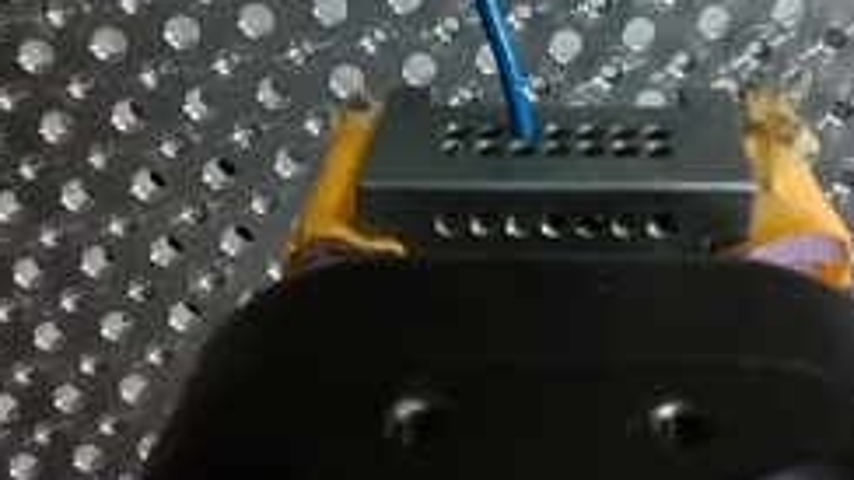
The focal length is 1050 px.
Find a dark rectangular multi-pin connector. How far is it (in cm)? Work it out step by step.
Location: (631, 183)
Edges: (362, 171), (750, 171)
Apparent size = 750 - 362 = 388 px
True size: about 4.1 cm
Distance = focal length * true size / apparent size = 1050 * 4.1 / 388 = 11.1 cm
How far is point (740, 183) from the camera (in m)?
0.110
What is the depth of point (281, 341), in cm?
8.0
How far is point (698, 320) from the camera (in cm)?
8.2
